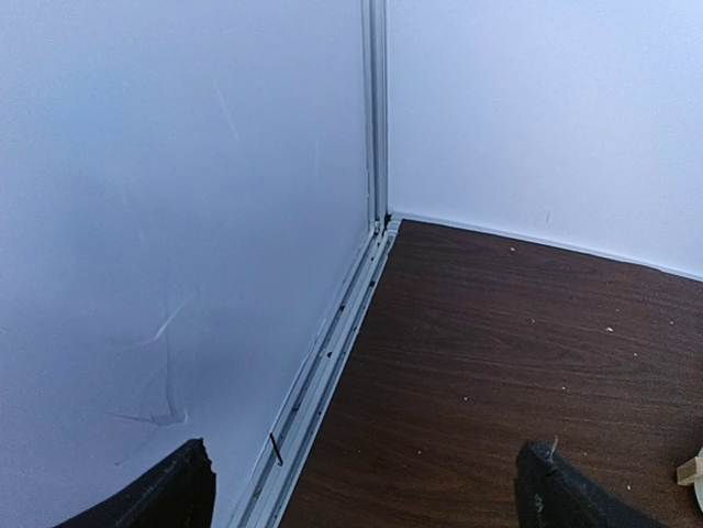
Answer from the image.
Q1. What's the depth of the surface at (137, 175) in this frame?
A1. 18.2 centimetres.

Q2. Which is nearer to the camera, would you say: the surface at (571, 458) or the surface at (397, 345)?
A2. The surface at (571, 458).

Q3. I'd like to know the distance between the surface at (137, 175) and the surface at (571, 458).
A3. 47.4 centimetres.

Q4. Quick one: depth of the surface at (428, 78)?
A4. 51.8 centimetres.

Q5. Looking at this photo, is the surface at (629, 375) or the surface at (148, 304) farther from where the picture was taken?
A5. The surface at (629, 375).

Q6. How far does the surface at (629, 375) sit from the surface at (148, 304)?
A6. 54.9 centimetres.

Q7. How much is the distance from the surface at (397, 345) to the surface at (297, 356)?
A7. 12.9 centimetres.

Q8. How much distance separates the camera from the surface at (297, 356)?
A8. 46.3 centimetres.

